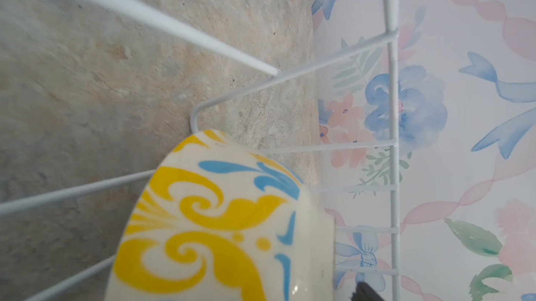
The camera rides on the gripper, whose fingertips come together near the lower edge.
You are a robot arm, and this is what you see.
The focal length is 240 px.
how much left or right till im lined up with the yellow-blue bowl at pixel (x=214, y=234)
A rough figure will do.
left by 1 centimetre
